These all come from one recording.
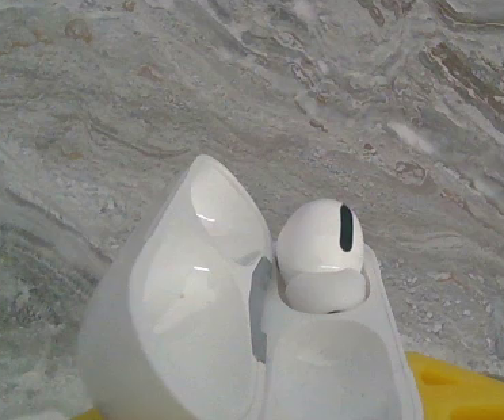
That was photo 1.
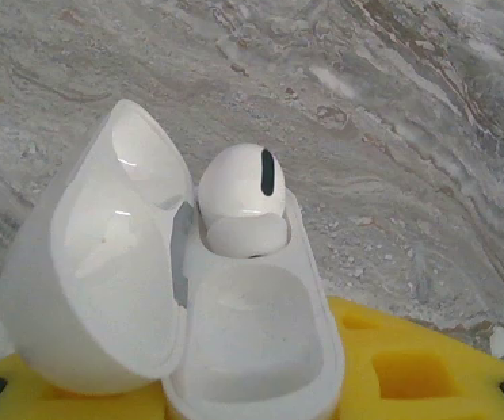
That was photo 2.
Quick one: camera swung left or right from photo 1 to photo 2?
right
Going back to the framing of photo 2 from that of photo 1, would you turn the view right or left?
right
